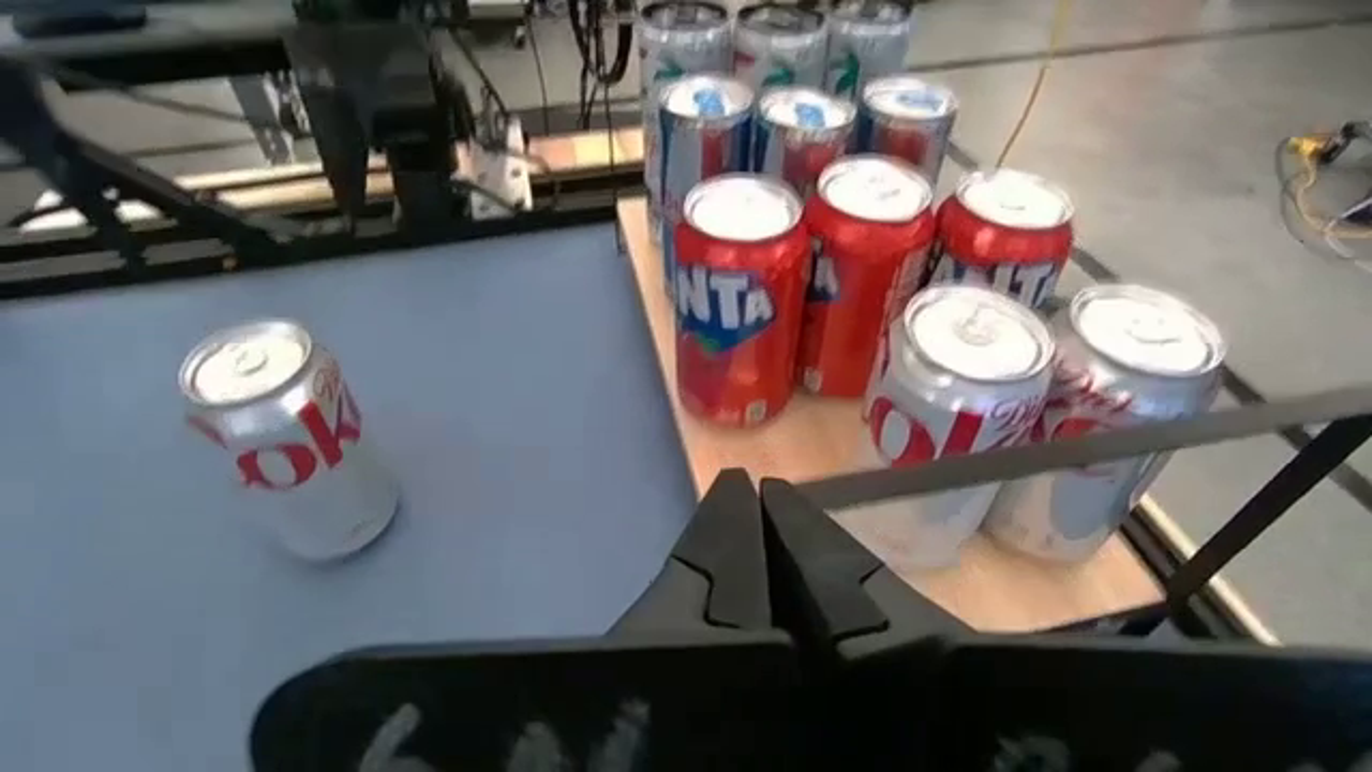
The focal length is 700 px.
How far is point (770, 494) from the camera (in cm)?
9.7
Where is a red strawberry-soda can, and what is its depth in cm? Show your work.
Pixel: (1002, 249)
Edges: (937, 217), (1070, 250)
Apparent size = sqrt((1070 - 937)**2 + (250 - 217)**2) = 137 px
Real size ~ 6.3 cm
Depth = focal length * real size / apparent size = 700 * 6.3 / 137 = 32.2 cm
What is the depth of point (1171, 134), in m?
2.66
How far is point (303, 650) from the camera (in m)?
0.34
